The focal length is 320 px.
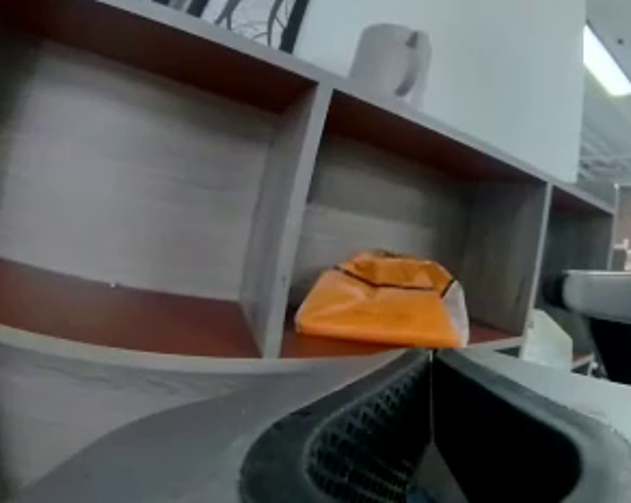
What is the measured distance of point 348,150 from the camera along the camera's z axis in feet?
1.230

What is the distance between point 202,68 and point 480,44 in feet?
1.414

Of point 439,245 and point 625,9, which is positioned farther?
point 625,9

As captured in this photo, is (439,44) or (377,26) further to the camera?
(439,44)

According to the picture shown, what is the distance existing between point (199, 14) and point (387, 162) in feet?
0.882

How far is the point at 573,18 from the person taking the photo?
48.8 centimetres

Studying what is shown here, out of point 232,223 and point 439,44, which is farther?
point 439,44

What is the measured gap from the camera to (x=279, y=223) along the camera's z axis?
0.252m

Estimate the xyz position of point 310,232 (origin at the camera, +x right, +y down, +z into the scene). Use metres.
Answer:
(-0.007, -0.022, 0.381)

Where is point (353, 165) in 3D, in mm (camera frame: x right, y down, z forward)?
(42, -102, 381)

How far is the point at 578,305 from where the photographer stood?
15.5cm

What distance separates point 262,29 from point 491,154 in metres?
0.274

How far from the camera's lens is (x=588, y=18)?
51.22 inches

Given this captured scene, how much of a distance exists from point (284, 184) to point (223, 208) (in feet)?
0.367

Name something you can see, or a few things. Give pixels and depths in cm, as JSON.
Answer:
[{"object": "orange pack", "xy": [379, 301], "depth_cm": 32.1}]

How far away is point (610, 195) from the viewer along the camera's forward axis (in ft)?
1.374

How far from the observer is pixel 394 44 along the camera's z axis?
0.876ft

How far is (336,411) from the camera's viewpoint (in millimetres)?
74
